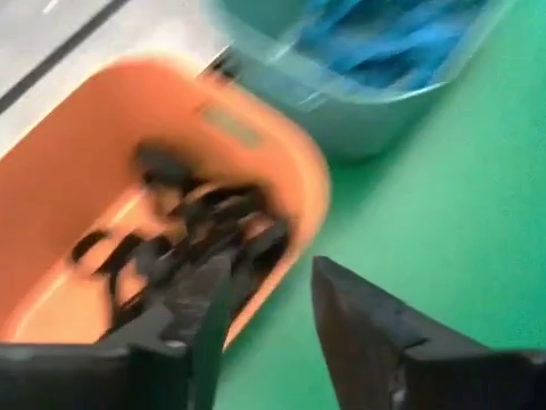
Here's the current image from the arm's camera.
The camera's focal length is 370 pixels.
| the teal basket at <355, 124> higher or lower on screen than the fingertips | higher |
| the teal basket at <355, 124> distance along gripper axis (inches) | 7.2 |
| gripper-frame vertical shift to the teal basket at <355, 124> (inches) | up 0.8 |
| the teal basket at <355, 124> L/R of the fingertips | right |
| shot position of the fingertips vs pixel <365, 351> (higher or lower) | higher |
